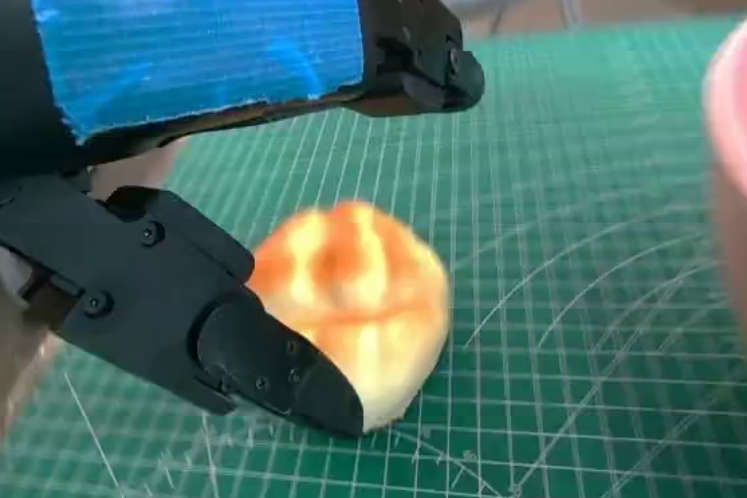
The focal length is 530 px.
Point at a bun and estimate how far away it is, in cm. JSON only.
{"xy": [357, 308], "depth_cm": 16.1}
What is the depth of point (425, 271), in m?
0.177
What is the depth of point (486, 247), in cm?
21.9
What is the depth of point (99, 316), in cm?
7.5
